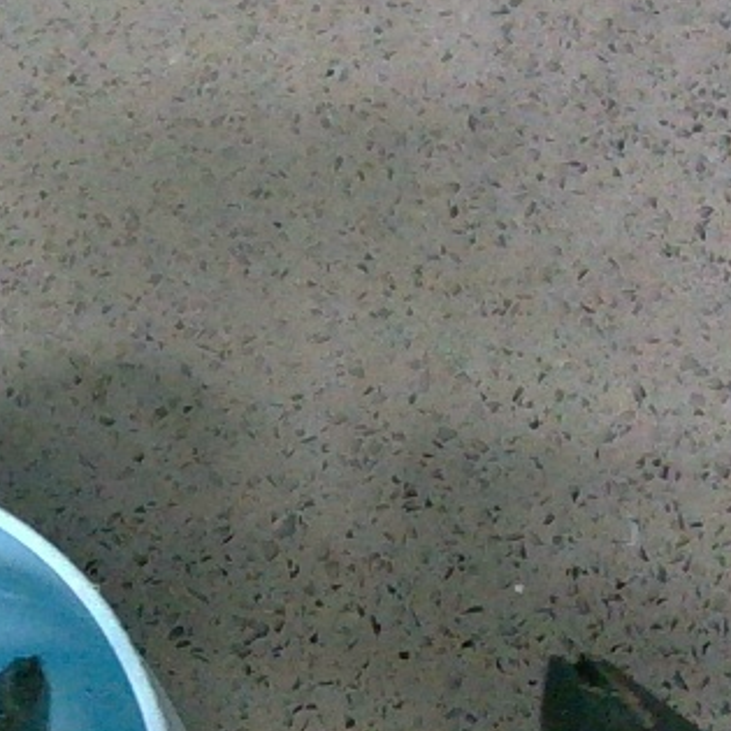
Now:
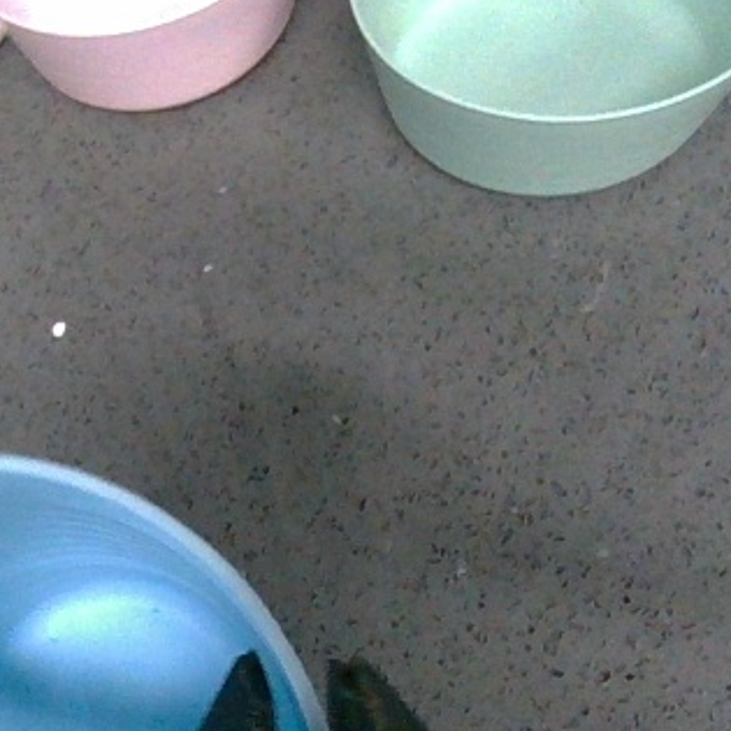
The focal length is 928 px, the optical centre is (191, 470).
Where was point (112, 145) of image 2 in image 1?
out of view
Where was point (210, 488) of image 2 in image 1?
out of view
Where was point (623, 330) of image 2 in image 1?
[168, 35]
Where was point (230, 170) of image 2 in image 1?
out of view
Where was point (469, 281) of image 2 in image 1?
[0, 15]
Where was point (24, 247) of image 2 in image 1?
out of view
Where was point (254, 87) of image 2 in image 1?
out of view
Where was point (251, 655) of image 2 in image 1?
on the gripper
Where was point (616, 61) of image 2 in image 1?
out of view
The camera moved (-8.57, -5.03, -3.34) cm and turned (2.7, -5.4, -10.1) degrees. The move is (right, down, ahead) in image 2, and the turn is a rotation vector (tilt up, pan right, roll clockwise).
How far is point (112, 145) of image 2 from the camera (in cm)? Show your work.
Same point in image 1: out of view, so can't triangulate
Depth ~ 30.6 cm
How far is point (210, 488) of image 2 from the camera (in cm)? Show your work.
Same point in image 1: out of view, so can't triangulate
Depth ~ 25.5 cm
